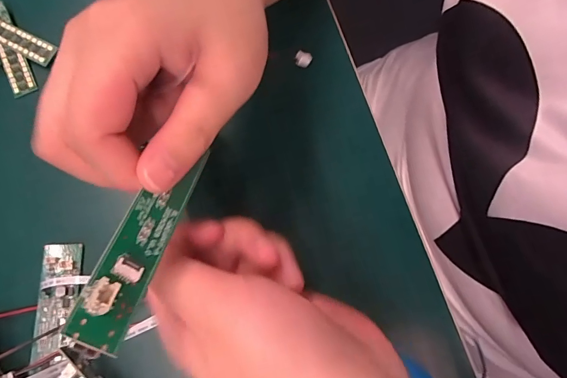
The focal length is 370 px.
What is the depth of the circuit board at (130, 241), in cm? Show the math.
Opposite edges: (208, 150), (105, 355)
True size ≈ 7.8 cm
Size in the image = √((208 - 105)² + (355 - 150)²) = 229 px
Depth = focal length × true size / size in the image = 370 × 7.8 / 229 = 12.6 cm
